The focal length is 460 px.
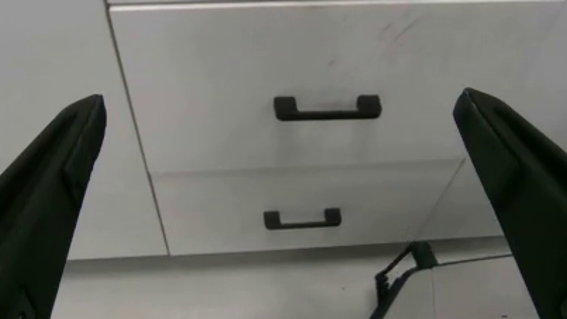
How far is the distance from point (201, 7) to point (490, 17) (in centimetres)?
23.9

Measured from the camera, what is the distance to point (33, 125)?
1.336 feet

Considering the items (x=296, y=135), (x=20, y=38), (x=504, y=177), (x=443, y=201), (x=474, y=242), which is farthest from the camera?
(x=474, y=242)

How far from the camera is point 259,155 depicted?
0.487 meters

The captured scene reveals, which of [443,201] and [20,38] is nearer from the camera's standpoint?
[20,38]

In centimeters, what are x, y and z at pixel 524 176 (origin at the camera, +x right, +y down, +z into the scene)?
(5.1, 0.3, 10.2)

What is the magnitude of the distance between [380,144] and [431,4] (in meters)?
0.172

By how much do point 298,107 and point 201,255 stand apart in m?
0.380

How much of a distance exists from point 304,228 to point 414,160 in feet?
0.542

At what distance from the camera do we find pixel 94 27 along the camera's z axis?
1.105 ft

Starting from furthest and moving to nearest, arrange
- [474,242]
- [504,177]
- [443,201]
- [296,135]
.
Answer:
[474,242], [443,201], [296,135], [504,177]

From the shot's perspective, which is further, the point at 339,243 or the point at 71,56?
the point at 339,243

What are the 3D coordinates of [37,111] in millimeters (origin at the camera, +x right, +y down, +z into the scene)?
(-221, -43, 394)

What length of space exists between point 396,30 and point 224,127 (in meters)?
0.180

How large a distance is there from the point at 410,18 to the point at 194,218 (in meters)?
0.344

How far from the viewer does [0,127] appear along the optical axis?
404mm

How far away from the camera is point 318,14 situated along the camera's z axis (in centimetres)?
35.8

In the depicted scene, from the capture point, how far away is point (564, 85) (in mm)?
473

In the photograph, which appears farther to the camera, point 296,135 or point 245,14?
point 296,135

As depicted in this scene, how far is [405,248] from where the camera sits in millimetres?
780

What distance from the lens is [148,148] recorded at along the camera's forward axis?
0.454 m

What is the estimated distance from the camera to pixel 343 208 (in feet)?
1.966

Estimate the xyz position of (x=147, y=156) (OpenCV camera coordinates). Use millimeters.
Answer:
(-141, -3, 463)
